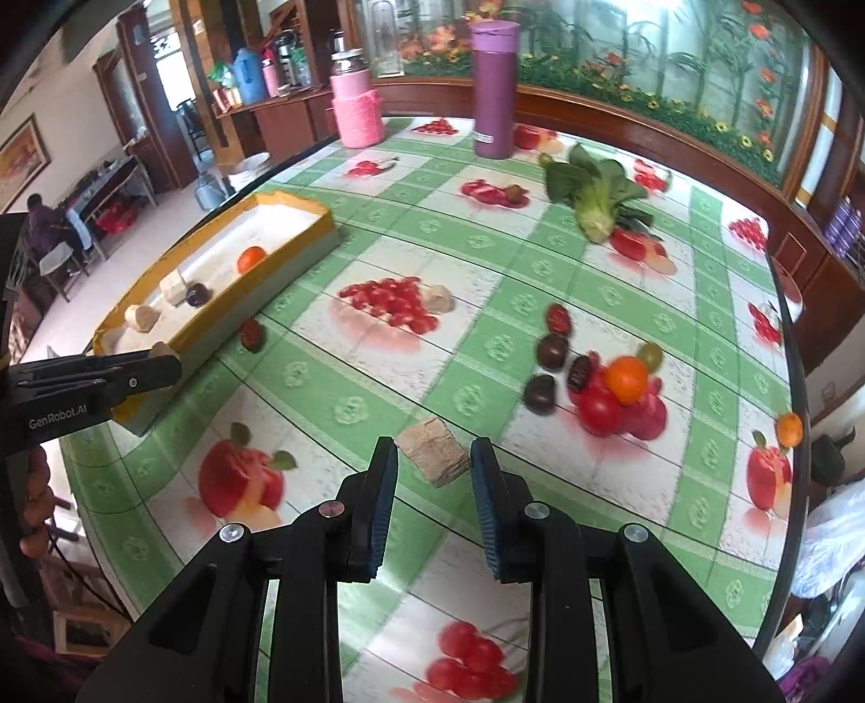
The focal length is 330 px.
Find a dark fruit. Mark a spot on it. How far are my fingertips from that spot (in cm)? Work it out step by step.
Where the fingertips would meet: at (432, 452), depth ≈ 12.9 cm
Dark fruit: at (539, 393), depth ≈ 20.2 cm
Forward = object depth − fingertip depth = 20.2 − 12.9 = 7.3 cm
Right of the fingertips ≈ 6.8 cm
Down from the fingertips ≈ -1.6 cm
Straight-line distance = √(forward² + right² + down²) = √(7.3² + 6.8² + (-1.6)²) = 10.1 cm
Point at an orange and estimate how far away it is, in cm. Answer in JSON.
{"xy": [626, 377], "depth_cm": 19.2}
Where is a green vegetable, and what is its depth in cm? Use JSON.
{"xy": [596, 188], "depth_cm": 28.8}
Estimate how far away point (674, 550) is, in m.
0.148
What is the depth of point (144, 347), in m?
0.271
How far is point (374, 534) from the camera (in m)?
0.074
